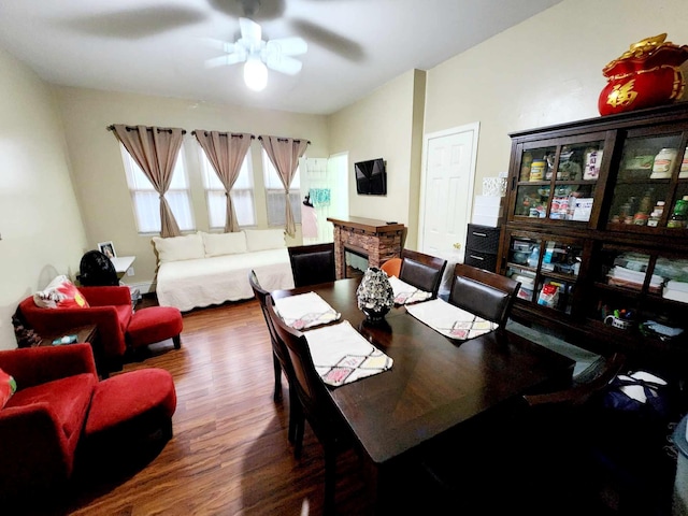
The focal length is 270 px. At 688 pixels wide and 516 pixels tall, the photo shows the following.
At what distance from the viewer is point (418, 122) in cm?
309

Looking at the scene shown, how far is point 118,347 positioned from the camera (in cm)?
219

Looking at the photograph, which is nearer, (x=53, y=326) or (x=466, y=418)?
(x=466, y=418)

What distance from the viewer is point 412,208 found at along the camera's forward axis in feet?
10.8

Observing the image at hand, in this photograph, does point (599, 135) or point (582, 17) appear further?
point (582, 17)

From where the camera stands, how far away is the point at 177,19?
201 centimetres

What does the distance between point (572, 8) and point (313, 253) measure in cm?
250

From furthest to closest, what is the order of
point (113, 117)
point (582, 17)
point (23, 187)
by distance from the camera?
point (113, 117)
point (23, 187)
point (582, 17)

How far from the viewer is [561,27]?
1924 millimetres

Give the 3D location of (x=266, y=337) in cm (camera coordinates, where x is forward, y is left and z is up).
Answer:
(281, 80, -81)

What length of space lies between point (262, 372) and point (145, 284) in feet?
9.39

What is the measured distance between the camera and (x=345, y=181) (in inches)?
183

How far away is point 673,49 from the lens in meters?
1.31

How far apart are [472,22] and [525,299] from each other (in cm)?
215

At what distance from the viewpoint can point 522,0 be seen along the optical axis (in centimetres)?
186

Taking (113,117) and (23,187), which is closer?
(23,187)

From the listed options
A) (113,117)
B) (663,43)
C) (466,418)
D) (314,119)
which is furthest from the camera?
(314,119)

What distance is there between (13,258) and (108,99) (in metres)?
2.47

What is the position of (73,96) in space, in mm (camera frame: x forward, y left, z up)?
(3299, 3255, 1948)

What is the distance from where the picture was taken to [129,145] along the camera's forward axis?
3576 mm

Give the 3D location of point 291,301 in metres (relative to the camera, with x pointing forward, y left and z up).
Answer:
(1.76, 0.33, -0.28)

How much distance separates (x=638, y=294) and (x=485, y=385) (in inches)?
47.6

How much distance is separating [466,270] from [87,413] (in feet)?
7.56
